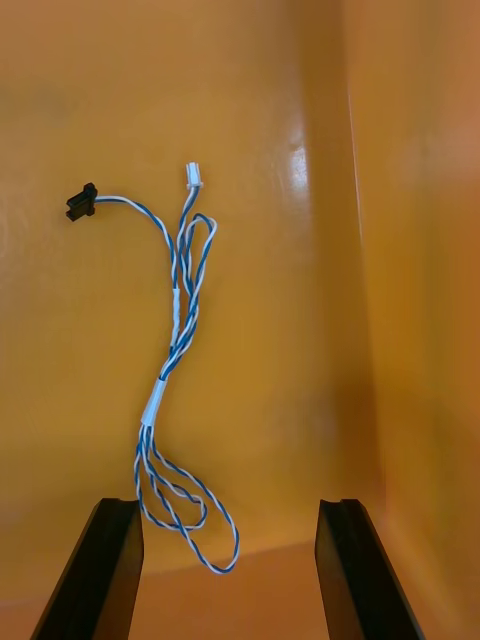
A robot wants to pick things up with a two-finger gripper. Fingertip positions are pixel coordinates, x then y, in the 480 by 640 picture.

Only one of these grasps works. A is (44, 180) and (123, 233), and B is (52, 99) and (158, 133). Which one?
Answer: A

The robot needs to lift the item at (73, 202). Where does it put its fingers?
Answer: [[57, 174], [116, 232]]

